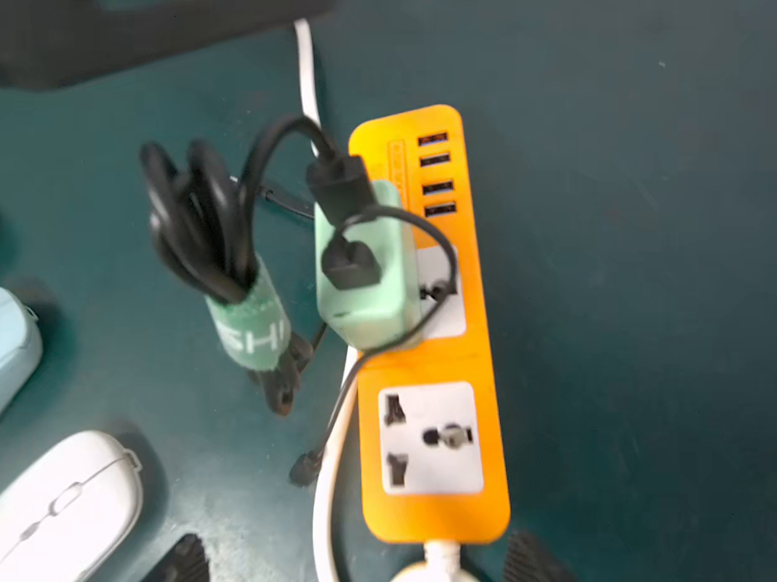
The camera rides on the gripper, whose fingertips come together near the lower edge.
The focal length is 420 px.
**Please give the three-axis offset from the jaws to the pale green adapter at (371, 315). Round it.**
To get to the pale green adapter at (371, 315): 1 cm to the right, 3 cm up and 5 cm forward.

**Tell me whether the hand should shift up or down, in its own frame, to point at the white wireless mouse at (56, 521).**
For pointing at the white wireless mouse at (56, 521), the required vertical shift in the gripper's frame is down.

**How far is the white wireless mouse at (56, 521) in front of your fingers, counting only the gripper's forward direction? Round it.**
Close to 7 cm.

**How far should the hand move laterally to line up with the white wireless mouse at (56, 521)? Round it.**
14 cm to the left, more or less.

